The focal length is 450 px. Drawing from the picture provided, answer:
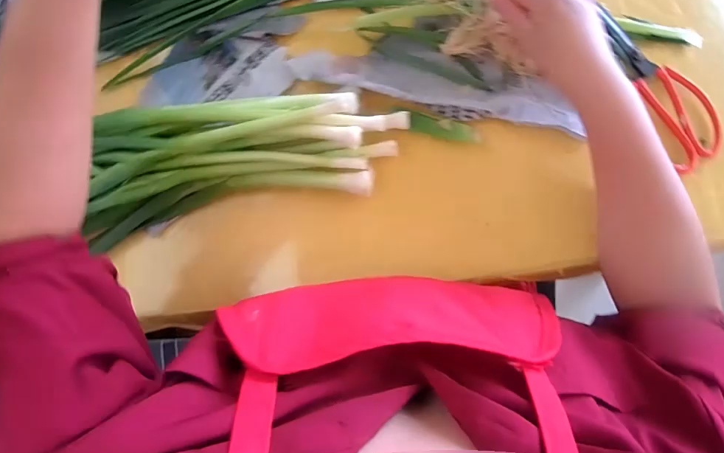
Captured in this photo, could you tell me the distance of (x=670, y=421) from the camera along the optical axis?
8.32 inches

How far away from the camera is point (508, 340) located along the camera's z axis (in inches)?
9.99

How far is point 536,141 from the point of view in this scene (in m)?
0.368

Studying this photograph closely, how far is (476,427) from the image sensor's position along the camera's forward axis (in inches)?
8.10

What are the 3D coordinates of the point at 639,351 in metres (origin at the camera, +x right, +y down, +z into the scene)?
(0.191, 0.085, 0.261)

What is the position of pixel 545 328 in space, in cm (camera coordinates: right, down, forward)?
(12.0, 6.5, 27.2)

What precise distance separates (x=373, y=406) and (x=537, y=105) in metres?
0.290

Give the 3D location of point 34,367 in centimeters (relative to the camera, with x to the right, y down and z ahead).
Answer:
(-17.2, 7.2, 18.2)

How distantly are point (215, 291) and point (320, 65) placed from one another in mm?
273

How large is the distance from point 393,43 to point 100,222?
33.3 centimetres

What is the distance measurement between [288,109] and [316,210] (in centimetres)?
10.3

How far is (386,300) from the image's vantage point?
0.923 ft

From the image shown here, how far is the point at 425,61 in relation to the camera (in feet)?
1.308

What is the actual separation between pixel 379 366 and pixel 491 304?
9.4cm

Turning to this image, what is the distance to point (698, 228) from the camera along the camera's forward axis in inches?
10.82

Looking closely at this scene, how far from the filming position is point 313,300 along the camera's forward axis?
283mm

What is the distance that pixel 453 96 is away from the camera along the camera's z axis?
1.239 feet

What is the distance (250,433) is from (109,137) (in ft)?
1.051
